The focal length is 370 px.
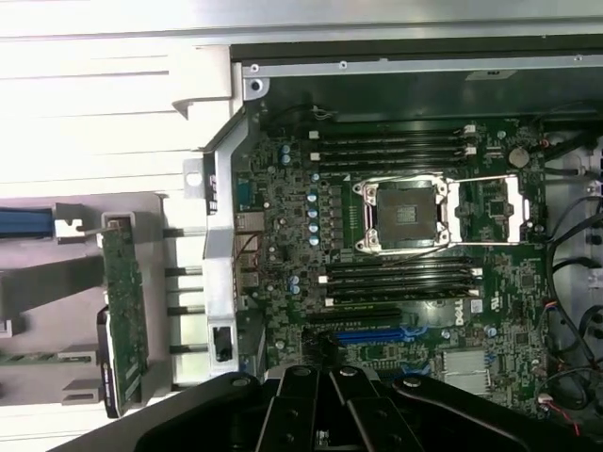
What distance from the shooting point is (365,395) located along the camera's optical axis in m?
0.095

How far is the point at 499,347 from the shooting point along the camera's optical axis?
368mm

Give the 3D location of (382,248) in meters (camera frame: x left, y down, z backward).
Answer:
(-0.079, 0.017, -0.361)

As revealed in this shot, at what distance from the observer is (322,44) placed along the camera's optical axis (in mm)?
209

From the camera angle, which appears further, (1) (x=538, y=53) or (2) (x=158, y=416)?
(1) (x=538, y=53)

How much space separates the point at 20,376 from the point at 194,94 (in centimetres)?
35.4

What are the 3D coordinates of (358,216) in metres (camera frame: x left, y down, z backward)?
(-0.056, -0.014, -0.360)

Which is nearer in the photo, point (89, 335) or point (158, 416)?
point (158, 416)

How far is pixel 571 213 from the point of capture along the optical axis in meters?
0.373

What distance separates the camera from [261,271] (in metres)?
0.355

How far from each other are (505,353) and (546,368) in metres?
0.046

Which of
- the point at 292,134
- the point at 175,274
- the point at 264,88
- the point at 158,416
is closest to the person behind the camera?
the point at 158,416

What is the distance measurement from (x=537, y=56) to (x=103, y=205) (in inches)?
14.82

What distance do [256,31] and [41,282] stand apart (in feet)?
0.974

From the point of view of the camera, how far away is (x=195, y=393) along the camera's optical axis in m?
0.094

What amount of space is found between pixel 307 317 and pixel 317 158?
153mm

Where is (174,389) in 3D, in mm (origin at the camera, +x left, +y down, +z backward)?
(129, 164, -379)

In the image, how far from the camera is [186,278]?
0.378 metres

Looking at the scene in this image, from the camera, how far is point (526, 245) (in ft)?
1.203

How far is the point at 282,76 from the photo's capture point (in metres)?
0.209

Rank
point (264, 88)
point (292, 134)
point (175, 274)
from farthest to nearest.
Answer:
point (175, 274)
point (292, 134)
point (264, 88)

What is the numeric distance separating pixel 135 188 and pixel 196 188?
18.5cm

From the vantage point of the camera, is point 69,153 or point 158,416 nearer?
point 158,416
